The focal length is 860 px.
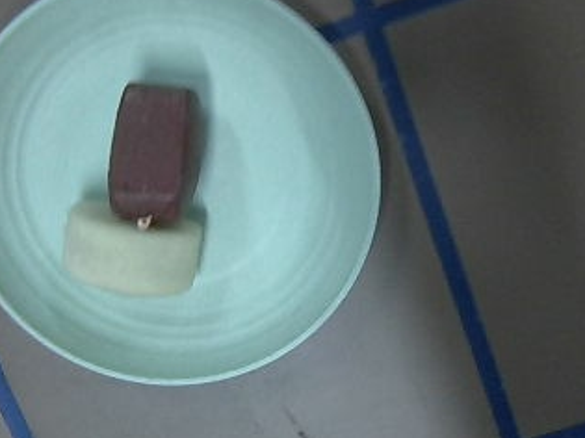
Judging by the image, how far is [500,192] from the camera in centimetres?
42.4

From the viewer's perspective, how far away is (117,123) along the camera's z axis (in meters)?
0.383

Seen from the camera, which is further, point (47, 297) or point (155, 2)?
point (47, 297)

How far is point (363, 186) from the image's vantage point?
1.335 ft

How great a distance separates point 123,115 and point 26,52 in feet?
0.214

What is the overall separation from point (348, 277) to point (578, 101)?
0.142 metres

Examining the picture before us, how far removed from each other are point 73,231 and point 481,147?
200 millimetres

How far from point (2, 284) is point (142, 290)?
0.074 meters

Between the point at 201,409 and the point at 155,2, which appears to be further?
the point at 201,409

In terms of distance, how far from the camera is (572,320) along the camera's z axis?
43.5cm

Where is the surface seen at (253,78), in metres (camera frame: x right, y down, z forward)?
(-0.019, -0.068, 0.417)

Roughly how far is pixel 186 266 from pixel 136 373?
0.062 meters

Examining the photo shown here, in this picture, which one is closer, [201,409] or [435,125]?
[435,125]

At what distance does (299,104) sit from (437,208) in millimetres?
86

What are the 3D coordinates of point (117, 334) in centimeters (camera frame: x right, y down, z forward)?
(-8.7, 5.8, 43.9)

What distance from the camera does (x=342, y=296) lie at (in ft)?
1.351

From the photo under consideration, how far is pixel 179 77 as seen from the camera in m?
0.419

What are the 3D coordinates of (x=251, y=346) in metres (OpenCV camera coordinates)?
(-0.020, 0.063, 0.429)

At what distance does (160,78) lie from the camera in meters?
0.420

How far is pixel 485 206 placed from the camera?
42.6 cm

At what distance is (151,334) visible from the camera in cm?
44.1
